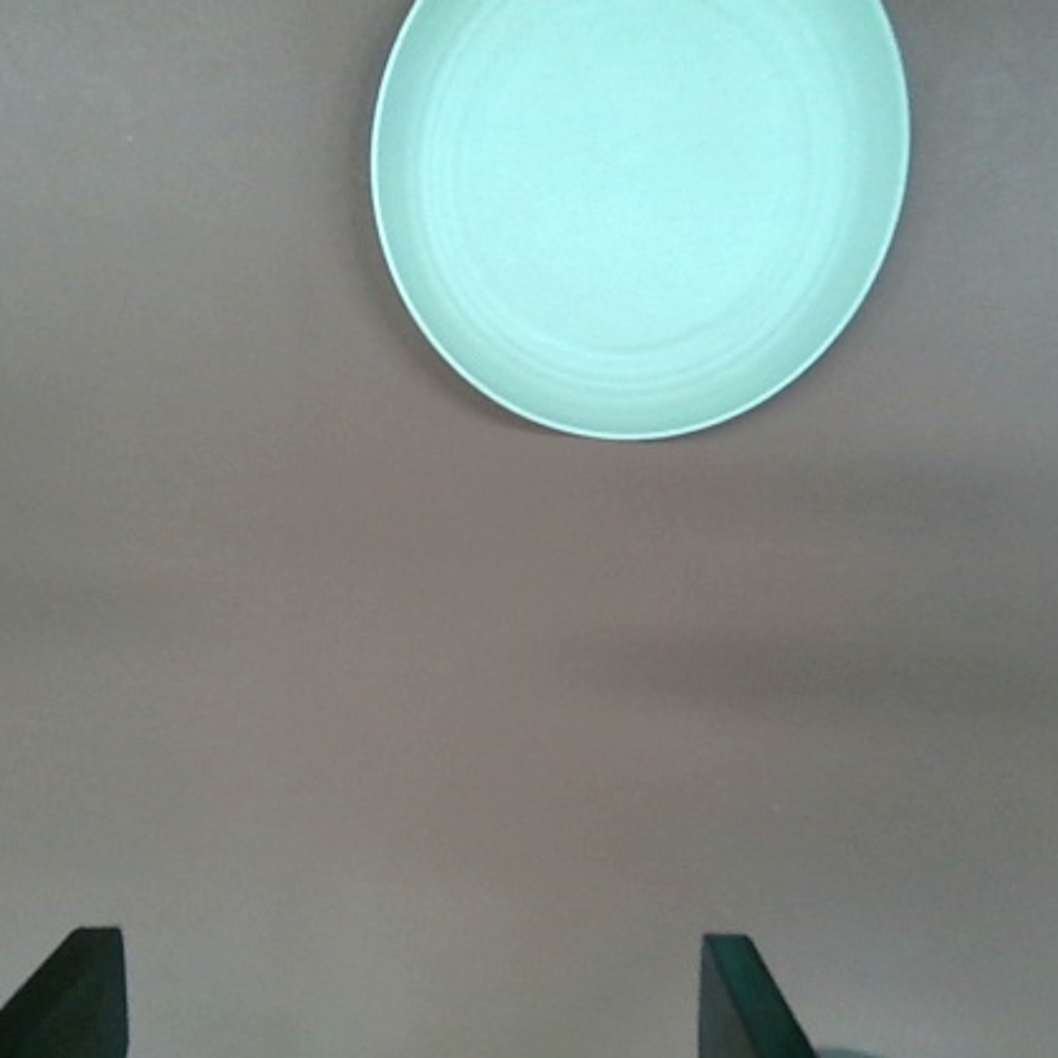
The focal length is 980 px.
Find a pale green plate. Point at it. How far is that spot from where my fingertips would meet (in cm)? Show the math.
Where the fingertips would meet: pixel (421, 955), depth ~ 16.4 cm
Pale green plate: pixel (645, 208), depth ~ 43.4 cm
Ahead = object depth - fingertip depth = 43.4 - 16.4 = 27.0 cm
Right of the fingertips ~ 8.2 cm
Down from the fingertips ~ -23.4 cm
Distance = sqrt(ahead**2 + right**2 + down**2) = sqrt(27.0**2 + 8.2**2 + (-23.4)**2) = 36.7 cm
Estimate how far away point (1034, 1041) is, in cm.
59.5
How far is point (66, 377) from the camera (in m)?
0.470
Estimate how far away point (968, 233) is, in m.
0.436
